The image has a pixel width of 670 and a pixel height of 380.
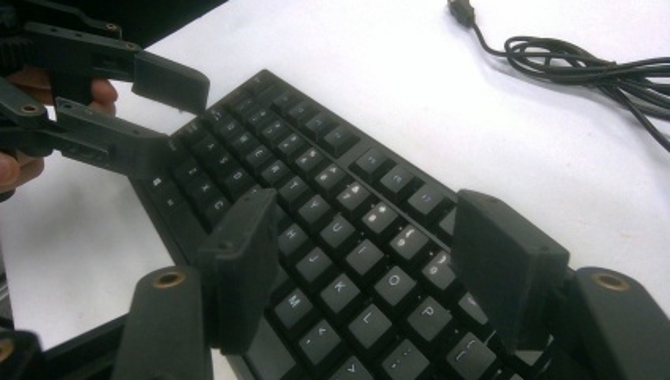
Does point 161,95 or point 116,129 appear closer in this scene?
point 116,129

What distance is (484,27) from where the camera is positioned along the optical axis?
273 millimetres

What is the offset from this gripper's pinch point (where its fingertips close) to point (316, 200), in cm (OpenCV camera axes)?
(-1.8, -0.1, 6.7)

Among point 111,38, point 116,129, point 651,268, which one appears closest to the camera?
point 116,129

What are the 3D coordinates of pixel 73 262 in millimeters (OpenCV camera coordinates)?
(-167, 46, 218)

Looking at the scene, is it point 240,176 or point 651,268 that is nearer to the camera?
point 651,268

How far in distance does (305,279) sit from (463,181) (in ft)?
0.34

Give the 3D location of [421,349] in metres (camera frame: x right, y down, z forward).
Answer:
(0.033, 0.061, 0.132)

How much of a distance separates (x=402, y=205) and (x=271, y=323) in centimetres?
8.2

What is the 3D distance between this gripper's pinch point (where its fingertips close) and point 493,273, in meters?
0.04

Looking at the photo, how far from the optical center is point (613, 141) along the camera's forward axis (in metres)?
0.19

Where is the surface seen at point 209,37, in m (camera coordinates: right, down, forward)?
(-0.132, -0.161, 0.360)

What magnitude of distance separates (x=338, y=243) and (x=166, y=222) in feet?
0.35

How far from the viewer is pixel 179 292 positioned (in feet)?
0.20

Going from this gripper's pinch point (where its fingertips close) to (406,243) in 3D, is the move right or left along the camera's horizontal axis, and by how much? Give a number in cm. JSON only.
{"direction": "right", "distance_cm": 2.4}

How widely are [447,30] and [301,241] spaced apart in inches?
8.68

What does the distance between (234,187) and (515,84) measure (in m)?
0.19

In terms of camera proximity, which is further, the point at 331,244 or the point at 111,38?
the point at 111,38

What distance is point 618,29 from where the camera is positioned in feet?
0.79

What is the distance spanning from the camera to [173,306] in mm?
58

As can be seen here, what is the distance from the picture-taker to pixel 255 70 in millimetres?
304

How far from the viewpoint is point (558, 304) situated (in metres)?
0.07

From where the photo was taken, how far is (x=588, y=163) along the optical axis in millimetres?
183

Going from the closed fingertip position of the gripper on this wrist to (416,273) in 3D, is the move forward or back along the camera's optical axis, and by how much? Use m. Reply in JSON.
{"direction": "forward", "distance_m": 0.036}

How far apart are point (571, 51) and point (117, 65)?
0.28 meters

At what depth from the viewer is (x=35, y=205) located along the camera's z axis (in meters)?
0.26

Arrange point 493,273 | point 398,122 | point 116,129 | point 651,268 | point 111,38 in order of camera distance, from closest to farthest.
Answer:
point 493,273 → point 116,129 → point 651,268 → point 111,38 → point 398,122
